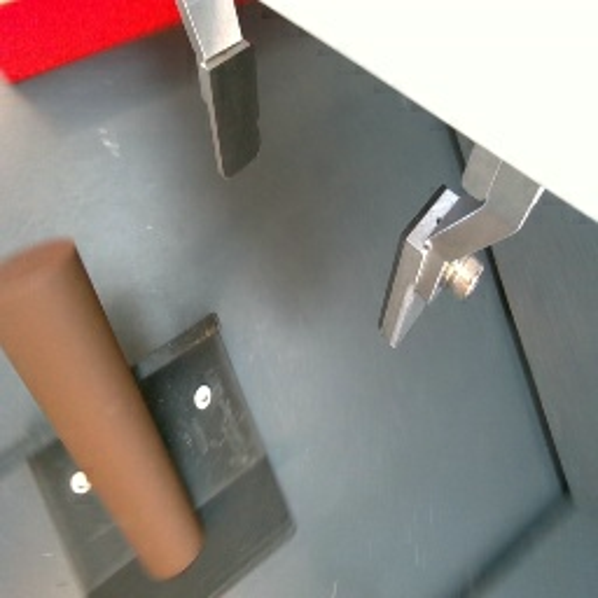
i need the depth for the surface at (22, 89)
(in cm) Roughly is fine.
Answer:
Around 21 cm.
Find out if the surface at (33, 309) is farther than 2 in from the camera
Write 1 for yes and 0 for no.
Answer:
1
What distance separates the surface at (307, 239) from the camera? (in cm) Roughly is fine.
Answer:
Close to 25 cm.
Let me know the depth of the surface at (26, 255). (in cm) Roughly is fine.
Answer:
13 cm from the camera.
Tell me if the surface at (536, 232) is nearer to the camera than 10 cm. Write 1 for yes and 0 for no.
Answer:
0
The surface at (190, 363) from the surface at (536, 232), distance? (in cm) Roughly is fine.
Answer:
Looks like 25 cm.
